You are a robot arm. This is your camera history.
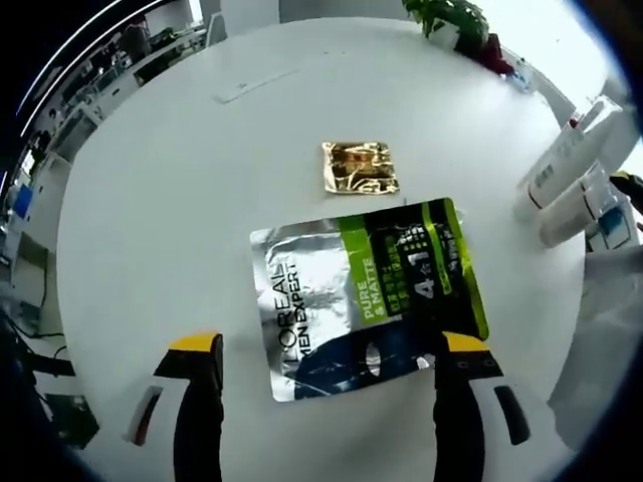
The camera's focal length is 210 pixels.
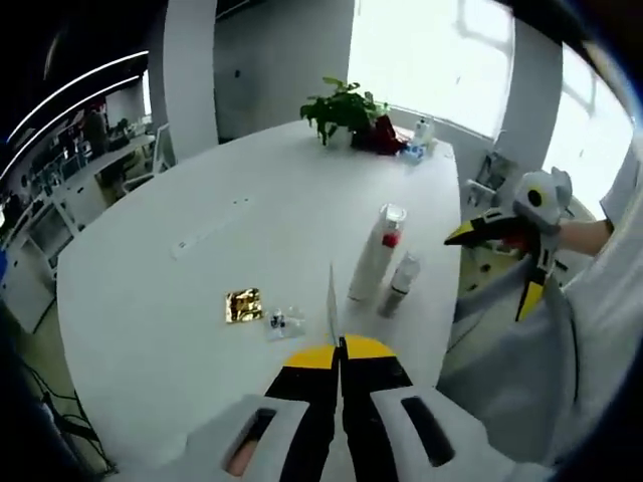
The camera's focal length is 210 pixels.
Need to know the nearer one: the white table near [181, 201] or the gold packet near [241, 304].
the gold packet
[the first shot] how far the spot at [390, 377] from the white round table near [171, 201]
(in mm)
approx. 239 mm
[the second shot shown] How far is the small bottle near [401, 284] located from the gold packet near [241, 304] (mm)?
approx. 266 mm
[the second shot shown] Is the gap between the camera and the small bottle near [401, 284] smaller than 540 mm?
yes
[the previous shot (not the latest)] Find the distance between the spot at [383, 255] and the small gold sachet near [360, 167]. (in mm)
approx. 82 mm
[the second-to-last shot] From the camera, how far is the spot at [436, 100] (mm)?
approx. 240 mm
